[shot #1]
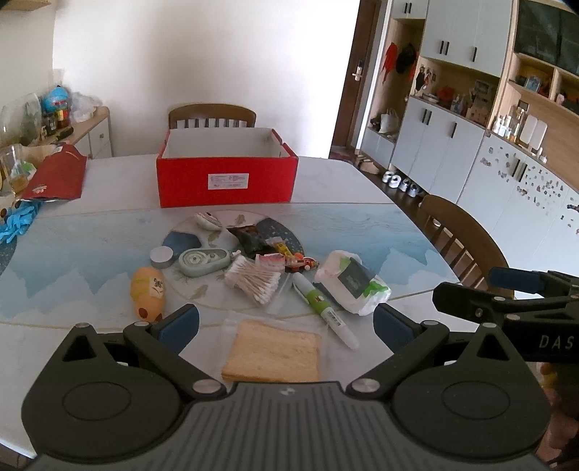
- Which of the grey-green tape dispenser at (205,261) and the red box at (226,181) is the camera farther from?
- The red box
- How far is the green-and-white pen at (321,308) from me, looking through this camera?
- 35.5cm
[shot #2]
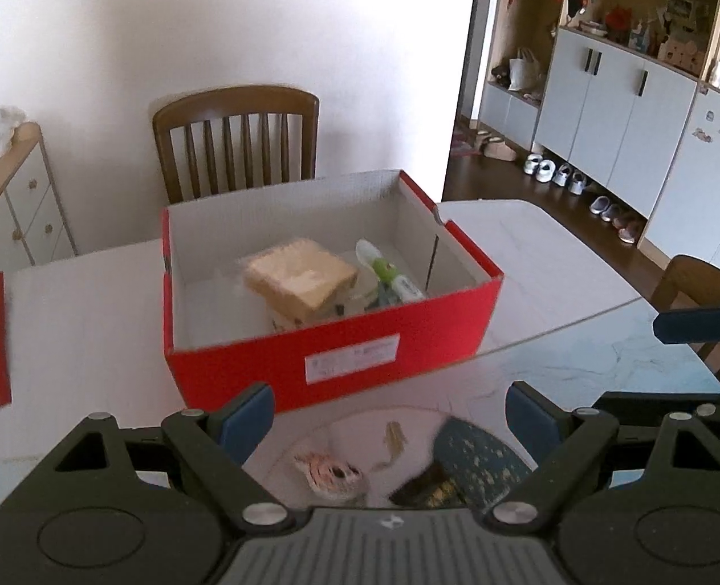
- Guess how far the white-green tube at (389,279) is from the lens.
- 40.4cm
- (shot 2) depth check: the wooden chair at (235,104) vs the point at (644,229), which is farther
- The point at (644,229)
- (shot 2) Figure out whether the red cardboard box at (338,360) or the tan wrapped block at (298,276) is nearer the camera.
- The red cardboard box
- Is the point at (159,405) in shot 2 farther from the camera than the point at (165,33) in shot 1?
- Nope
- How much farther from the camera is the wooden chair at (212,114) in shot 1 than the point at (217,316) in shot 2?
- 80.3cm
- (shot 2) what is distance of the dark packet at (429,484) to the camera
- 29.5cm
